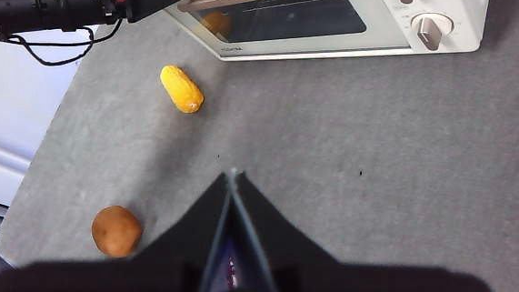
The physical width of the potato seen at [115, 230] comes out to 2.8 in.
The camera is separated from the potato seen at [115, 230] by 23.0 in.
